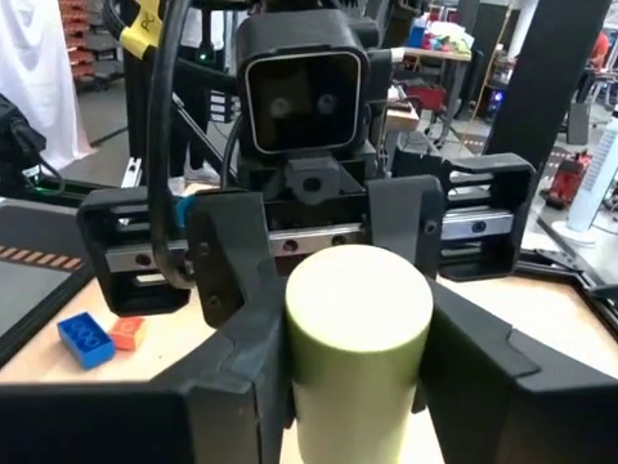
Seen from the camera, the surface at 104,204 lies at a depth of 15.8 cm.
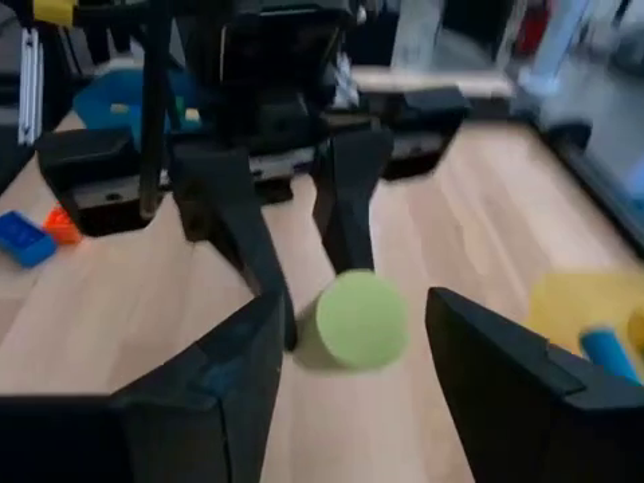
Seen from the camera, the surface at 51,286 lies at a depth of 39.3 cm.
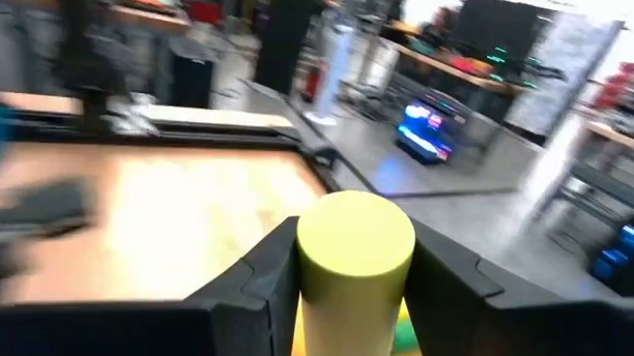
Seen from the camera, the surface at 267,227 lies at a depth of 48.2 cm.
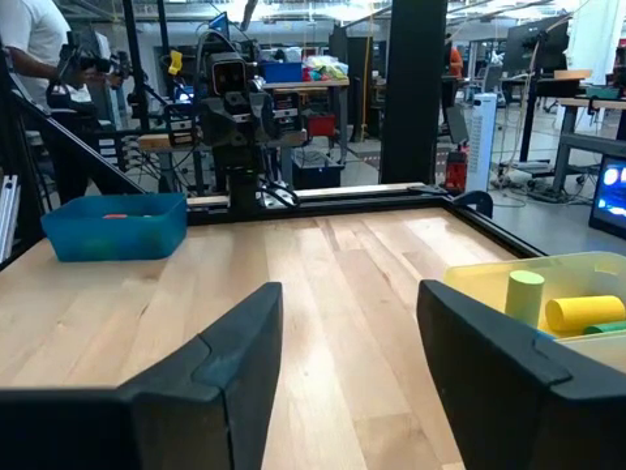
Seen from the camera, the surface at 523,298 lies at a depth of 38.6 cm.
